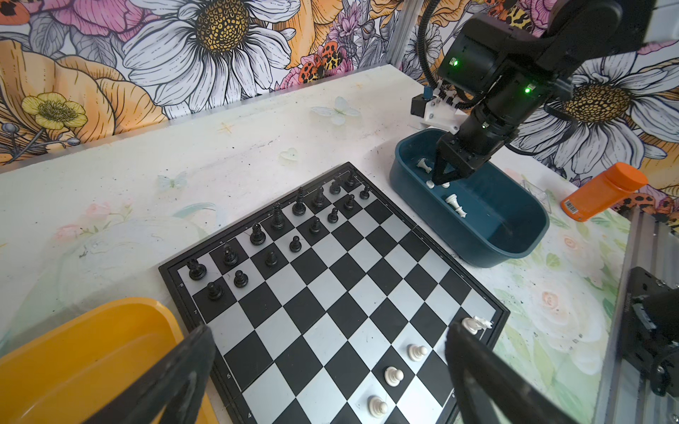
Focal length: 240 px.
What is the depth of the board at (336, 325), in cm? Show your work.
Physical size ≈ 32.8 cm
Opposite edges: (217, 390), (455, 261)
Apparent size = √((455 - 217)² + (390 - 261)²) = 271 px
Depth = focal length · physical size / apparent size = 240 · 32.8 / 271 = 29.0 cm
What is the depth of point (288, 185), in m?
0.41
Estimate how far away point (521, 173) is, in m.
0.55
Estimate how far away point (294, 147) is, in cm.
46.8
